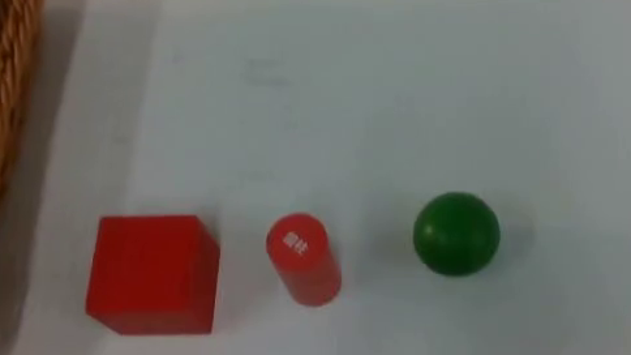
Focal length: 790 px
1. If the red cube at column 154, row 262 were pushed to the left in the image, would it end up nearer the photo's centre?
No.
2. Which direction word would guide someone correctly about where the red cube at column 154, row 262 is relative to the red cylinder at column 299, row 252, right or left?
Left.
